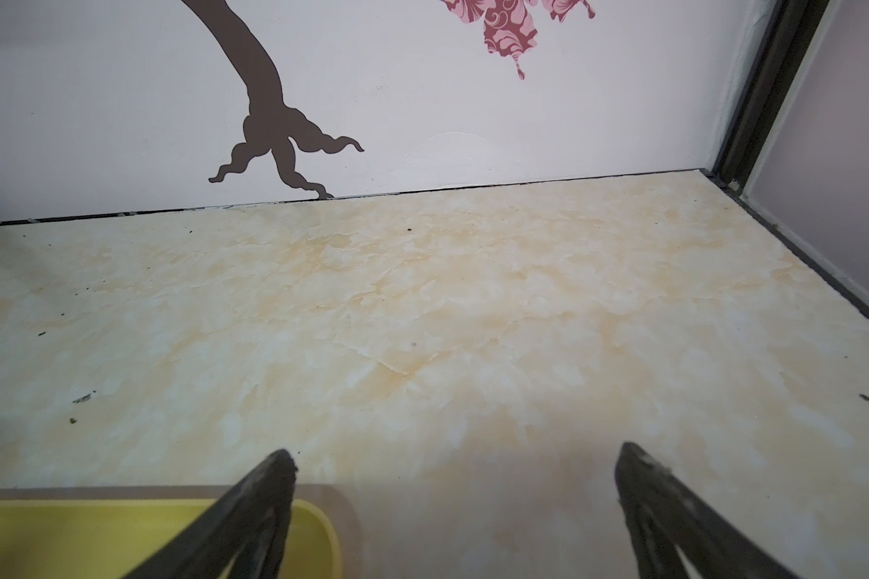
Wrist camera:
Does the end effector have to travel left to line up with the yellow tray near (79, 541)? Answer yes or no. yes
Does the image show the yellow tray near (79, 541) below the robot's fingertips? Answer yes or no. yes
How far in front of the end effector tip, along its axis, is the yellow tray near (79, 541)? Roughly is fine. around 3 cm
